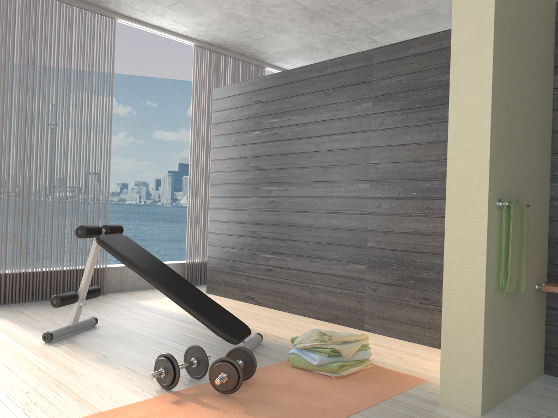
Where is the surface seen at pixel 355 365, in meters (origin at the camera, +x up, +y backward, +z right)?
(-0.86, -2.65, 0.42)

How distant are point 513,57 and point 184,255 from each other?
32.6 metres

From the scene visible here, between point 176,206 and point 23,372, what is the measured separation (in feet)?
104

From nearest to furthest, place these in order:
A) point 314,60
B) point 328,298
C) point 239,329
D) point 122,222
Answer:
point 239,329 < point 328,298 < point 314,60 < point 122,222

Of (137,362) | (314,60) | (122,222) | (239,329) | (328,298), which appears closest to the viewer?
(137,362)

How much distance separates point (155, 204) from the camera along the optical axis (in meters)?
33.2

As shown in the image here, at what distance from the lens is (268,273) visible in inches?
173

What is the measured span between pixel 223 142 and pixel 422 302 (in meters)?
2.59

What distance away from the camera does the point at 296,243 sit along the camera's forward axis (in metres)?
4.17

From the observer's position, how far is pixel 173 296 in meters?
2.91

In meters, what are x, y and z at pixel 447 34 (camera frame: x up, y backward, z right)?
(1.18, -3.25, 1.13)

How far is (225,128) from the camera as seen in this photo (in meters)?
4.90

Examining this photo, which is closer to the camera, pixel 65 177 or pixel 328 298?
pixel 328 298

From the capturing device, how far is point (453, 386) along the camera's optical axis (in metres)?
2.24

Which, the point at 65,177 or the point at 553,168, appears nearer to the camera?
the point at 553,168

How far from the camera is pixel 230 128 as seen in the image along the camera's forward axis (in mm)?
4847

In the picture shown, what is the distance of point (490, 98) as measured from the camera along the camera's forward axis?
2.16m

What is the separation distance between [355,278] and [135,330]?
65.5 inches

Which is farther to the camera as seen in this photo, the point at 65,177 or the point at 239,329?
the point at 65,177

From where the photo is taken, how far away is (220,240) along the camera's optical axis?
16.1 feet

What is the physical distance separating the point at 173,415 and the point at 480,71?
203 cm

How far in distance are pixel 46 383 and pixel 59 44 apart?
3.24m

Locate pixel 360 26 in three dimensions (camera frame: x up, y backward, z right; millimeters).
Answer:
(1831, -4839, 816)
